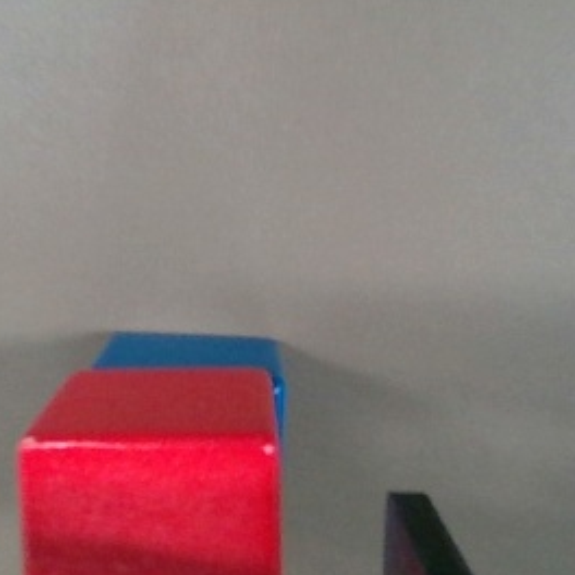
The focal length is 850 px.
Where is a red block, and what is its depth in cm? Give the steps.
Position in the image: (144, 465)
Edge pixels: (23, 524), (278, 522)
Apparent size = sqrt((278 - 23)**2 + (524 - 522)**2) = 255 px
Real size ~ 4.8 cm
Distance = focal length * real size / apparent size = 850 * 4.8 / 255 = 16.0 cm
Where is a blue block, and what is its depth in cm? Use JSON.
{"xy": [131, 349], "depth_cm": 23.9}
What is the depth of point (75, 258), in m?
0.26
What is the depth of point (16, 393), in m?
0.26
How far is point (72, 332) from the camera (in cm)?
25.7
